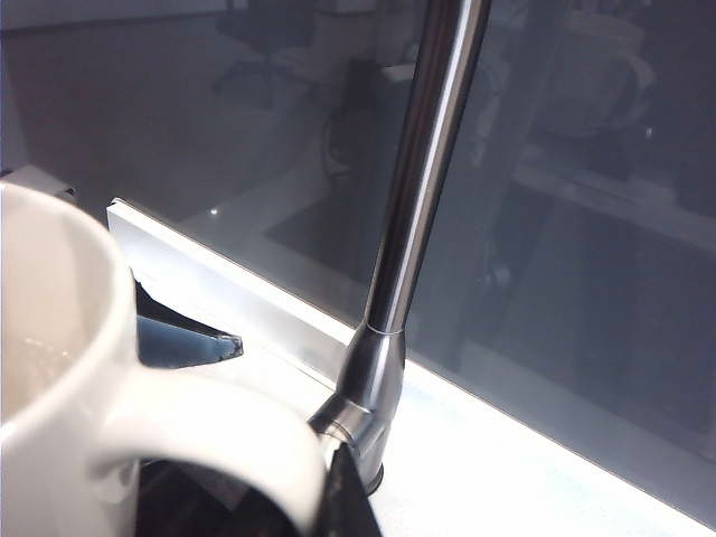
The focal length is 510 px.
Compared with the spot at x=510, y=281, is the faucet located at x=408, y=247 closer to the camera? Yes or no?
yes
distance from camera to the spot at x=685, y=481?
0.306 metres
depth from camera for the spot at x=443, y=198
0.305 metres
